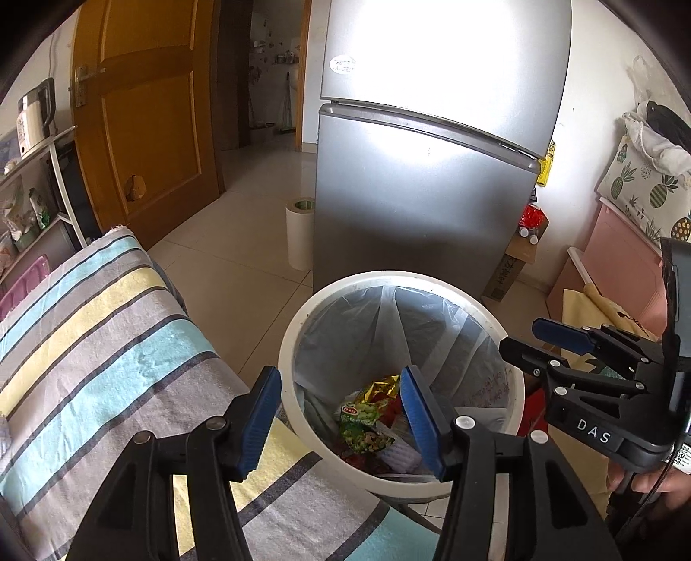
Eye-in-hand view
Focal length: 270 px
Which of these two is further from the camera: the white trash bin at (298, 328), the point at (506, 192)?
point at (506, 192)
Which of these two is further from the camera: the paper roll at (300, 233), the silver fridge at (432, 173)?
paper roll
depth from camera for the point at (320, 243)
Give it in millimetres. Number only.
712
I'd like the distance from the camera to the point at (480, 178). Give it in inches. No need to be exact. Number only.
17
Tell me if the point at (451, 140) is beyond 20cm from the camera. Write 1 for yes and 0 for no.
1
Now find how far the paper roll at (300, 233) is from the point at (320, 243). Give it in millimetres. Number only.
202
